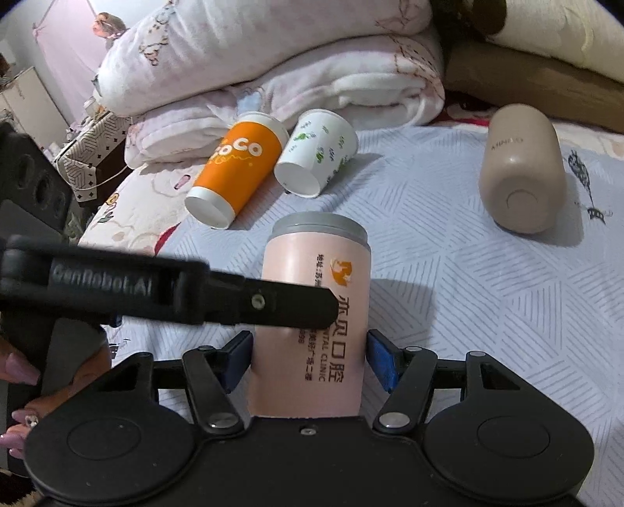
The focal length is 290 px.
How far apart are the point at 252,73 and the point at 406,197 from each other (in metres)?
0.304

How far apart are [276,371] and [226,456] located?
0.066 metres

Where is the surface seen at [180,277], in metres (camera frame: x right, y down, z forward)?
(-0.031, 0.002, 0.068)

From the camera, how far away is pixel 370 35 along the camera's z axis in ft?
0.922

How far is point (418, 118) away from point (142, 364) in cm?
36.8

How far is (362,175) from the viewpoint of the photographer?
0.934 feet

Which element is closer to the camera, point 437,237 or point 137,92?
point 437,237

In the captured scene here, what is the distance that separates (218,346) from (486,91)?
1.549ft

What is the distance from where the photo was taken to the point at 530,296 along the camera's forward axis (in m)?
0.157

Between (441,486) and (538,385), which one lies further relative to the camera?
(538,385)

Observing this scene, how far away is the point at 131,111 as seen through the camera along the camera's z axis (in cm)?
43.8

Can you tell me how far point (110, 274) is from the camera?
59mm

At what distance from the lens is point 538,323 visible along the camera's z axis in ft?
0.475

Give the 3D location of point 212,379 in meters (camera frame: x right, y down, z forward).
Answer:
(-0.026, 0.030, 0.075)

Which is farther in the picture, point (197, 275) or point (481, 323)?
point (481, 323)

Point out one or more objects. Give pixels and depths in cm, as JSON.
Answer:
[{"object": "orange paper cup", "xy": [238, 172], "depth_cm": 29.0}, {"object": "beige bottle", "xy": [523, 168], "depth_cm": 14.5}, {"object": "grey lid", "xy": [319, 223], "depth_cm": 12.8}, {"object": "light blue bedspread", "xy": [468, 293], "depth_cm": 17.8}]

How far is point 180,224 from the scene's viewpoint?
368mm

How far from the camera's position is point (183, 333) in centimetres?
23.7
